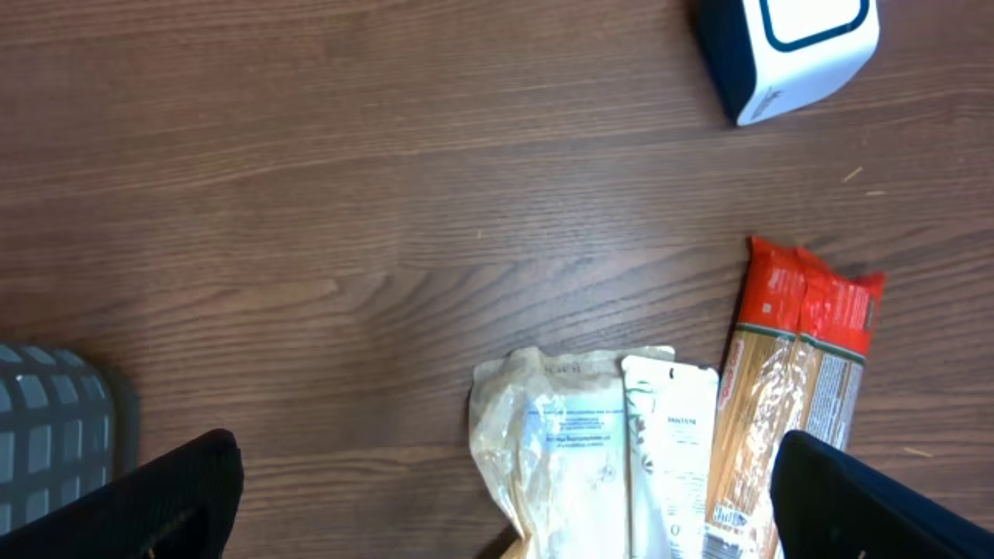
the scanner at (785, 50) sideways correction:
0.18 m to the right
forward reach from the fingertips to the scanner at (785, 50):
0.28 m
